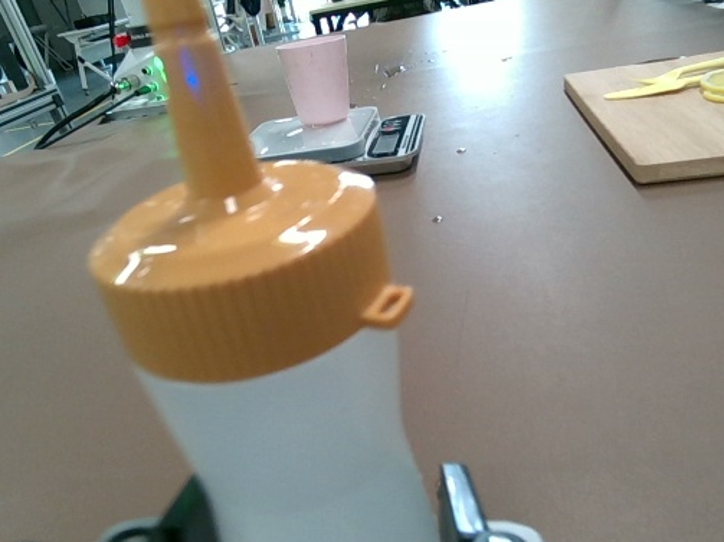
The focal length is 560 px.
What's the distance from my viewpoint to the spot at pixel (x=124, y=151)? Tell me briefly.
Close to 33.7 in.

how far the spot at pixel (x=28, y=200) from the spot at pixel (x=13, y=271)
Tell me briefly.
Looks like 9.6 in.

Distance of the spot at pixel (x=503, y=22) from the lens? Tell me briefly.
About 50.8 in from the camera.

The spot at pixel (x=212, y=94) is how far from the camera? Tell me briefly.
3.8 in or so.

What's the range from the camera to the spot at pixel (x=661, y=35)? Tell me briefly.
About 34.8 in from the camera.

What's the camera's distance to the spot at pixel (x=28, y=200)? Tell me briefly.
28.5 in.

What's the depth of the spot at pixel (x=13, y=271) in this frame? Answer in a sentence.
That's 20.7 in.

